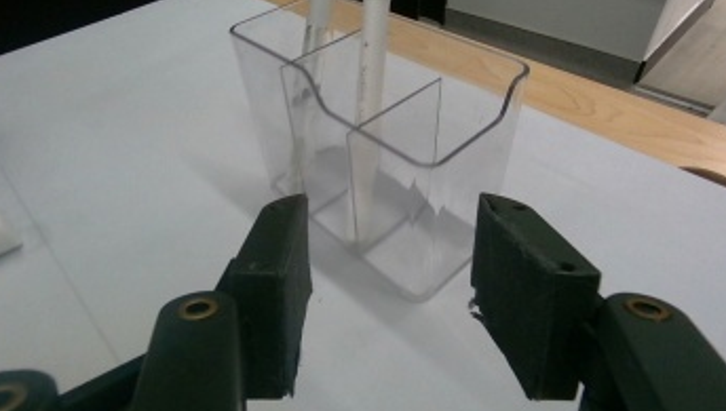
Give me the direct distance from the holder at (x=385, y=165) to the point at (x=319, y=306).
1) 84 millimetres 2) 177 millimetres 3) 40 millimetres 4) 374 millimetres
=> 1
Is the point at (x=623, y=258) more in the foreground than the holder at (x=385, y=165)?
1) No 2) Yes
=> 1
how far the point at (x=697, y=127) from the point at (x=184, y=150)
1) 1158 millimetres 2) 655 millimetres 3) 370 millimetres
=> 3
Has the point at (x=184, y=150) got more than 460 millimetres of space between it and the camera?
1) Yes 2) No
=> 2
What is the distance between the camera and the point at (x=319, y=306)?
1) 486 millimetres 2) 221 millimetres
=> 2
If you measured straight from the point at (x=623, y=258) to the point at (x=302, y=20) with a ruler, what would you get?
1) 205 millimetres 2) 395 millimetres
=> 1
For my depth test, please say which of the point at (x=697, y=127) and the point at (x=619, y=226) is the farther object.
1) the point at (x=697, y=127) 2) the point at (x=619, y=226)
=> 1
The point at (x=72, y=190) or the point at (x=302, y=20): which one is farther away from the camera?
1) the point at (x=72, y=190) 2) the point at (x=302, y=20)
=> 1
